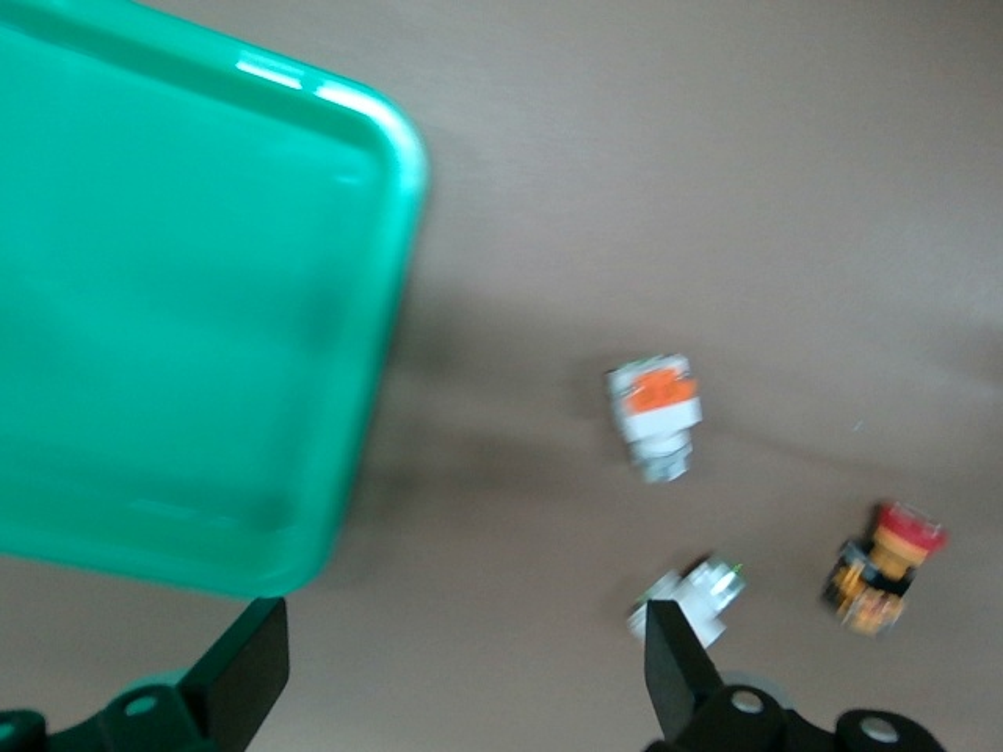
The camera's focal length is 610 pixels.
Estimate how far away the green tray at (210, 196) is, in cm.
29.4
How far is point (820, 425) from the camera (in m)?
0.361
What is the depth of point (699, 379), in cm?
34.6
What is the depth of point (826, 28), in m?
0.302
